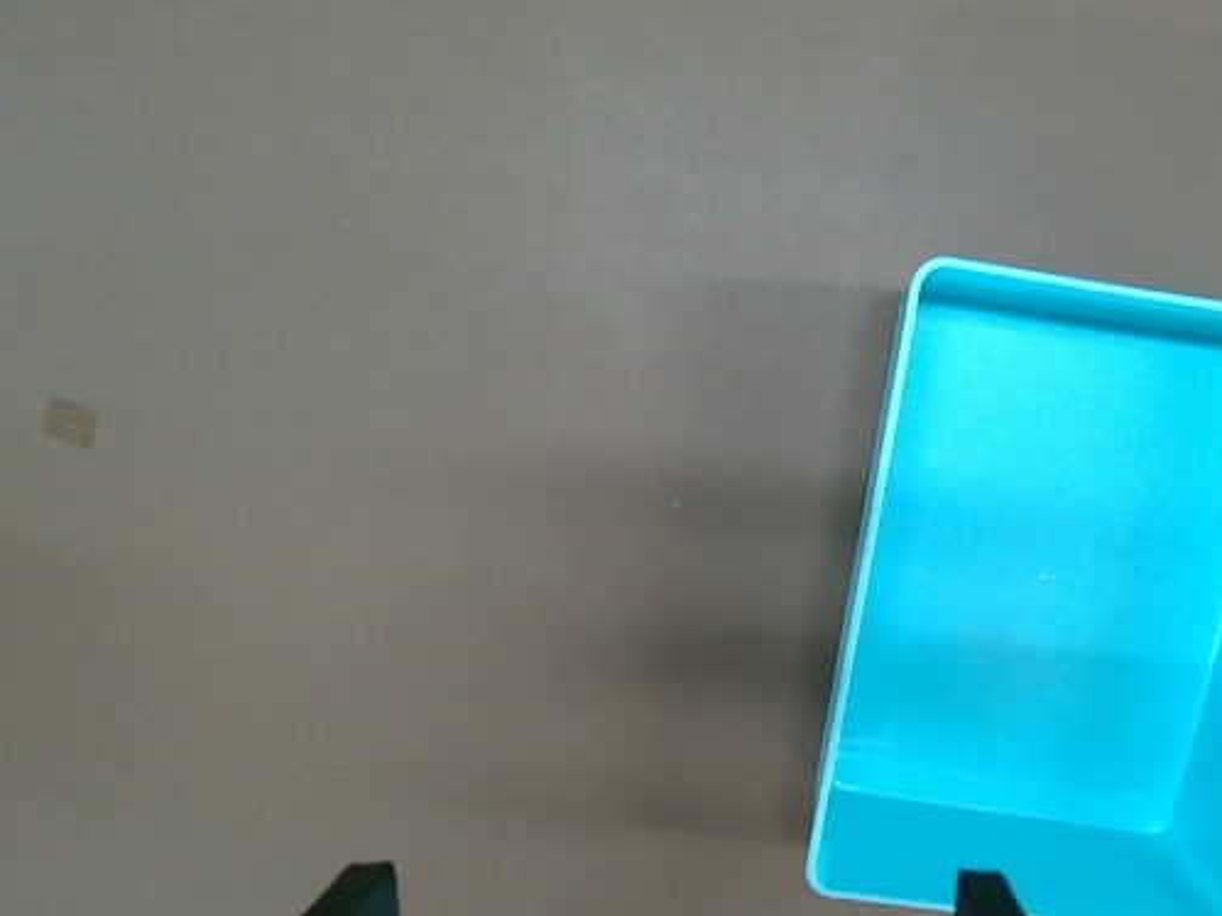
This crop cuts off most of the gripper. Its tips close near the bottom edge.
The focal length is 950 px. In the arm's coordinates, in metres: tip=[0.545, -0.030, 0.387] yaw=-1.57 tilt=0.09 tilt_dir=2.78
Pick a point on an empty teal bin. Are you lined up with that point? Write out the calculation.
Empty teal bin: at (1061, 574)
Spot straight below the gripper: (744, 516)
Gap right in the picture ≈ 0.182 m
Gap up in the picture ≈ -0.035 m
Picture right, in the arm's axes = (cos(yaw), sin(yaw)) = (cos(-1.57), sin(-1.57)) = (0.001, -1.000)
Picture up, in the arm's axes = (-sin(yaw), cos(yaw)) = (1.000, 0.001)
Move = gap right × picture right + gap up × picture up = 0.182 × (0.001, -1.000) + (-0.035) × (1.000, 0.001) = (-0.035, -0.182) m
Goal = tip + move = (0.545, -0.030) + (-0.035, -0.182) = (0.510, -0.212) m
Distance to move = √((-0.035)² + (-0.182)²) = 0.185 m
Lined up (within 0.02 m)? 0.185 ≥ 0.02, so no
